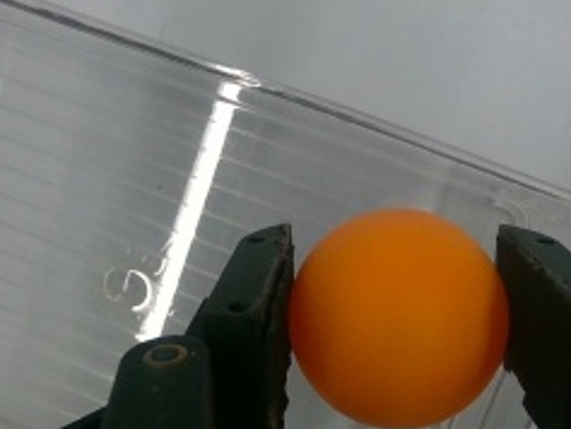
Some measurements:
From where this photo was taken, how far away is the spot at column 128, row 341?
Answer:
around 203 millimeters
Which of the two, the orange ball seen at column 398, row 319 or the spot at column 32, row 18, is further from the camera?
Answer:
the spot at column 32, row 18
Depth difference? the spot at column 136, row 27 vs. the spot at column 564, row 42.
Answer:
around 34 millimeters
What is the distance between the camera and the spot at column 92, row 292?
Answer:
around 205 millimeters
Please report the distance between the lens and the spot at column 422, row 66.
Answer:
around 171 millimeters
